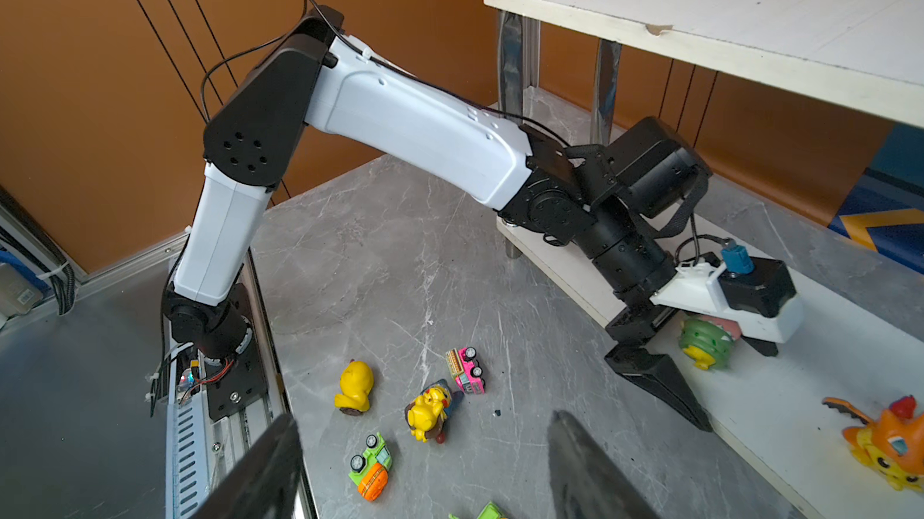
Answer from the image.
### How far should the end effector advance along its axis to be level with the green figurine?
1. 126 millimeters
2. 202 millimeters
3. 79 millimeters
2.

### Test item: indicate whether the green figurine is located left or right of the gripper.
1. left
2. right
2.

